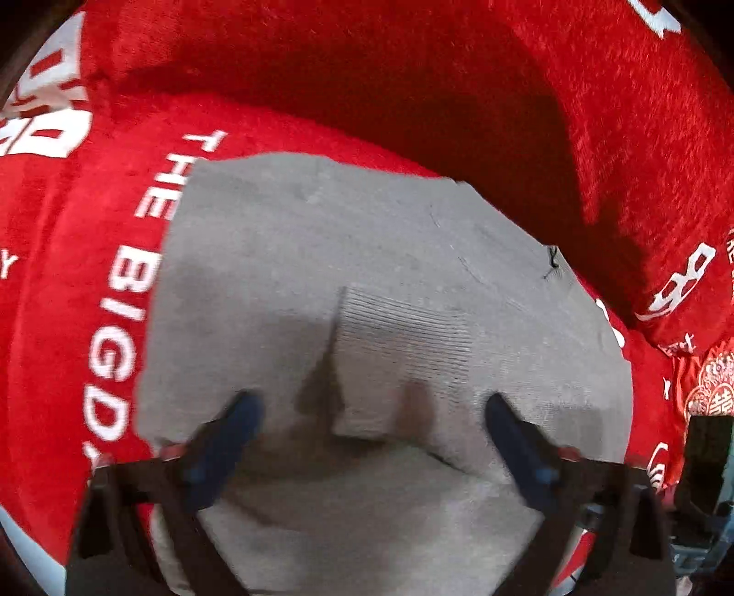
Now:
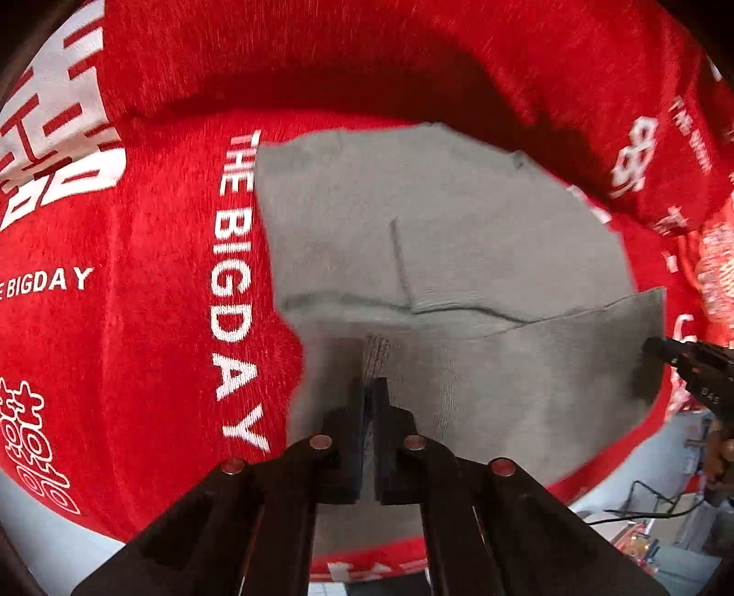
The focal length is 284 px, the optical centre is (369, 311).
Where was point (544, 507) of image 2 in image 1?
on the gripper
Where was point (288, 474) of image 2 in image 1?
on the gripper
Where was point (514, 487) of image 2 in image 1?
on the gripper
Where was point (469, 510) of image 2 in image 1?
on the gripper
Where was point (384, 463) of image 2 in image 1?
on the gripper
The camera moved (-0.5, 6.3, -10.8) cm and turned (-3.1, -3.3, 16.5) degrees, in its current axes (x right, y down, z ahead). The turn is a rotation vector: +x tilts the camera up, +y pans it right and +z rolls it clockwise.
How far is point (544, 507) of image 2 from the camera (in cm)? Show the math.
Same point in image 1: it moves with the camera, so can't triangulate
Depth by eye ≈ 4.8 cm
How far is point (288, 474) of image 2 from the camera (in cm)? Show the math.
Same point in image 1: it moves with the camera, so can't triangulate
Depth by eye ≈ 6.5 cm
